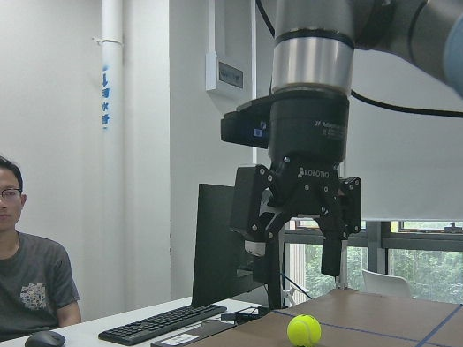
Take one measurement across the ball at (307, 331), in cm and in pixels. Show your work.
Physical span ~ 6.8 cm
Edges: (287, 331), (321, 331)
Span in pixels = 321 - 287 = 34 px
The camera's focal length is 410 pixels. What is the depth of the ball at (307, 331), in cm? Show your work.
Depth = focal length * physical span / span in pixels = 410 * 6.8 / 34 = 82.0 cm
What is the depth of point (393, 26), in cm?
35.7
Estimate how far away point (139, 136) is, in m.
2.470
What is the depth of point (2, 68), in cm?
210.3
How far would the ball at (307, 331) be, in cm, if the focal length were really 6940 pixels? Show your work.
Depth = focal length * physical span / span in pixels = 6940 * 6.8 / 34 = 1388.0 cm
